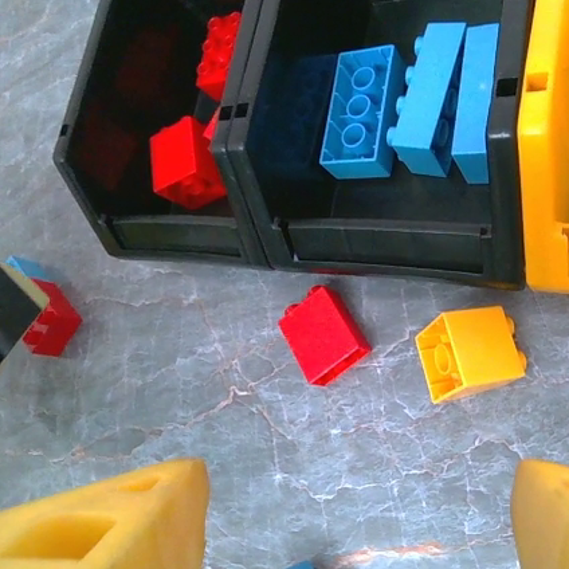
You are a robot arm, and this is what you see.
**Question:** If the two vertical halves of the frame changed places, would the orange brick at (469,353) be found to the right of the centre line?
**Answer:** no

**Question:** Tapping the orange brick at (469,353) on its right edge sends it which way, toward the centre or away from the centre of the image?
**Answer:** toward the centre

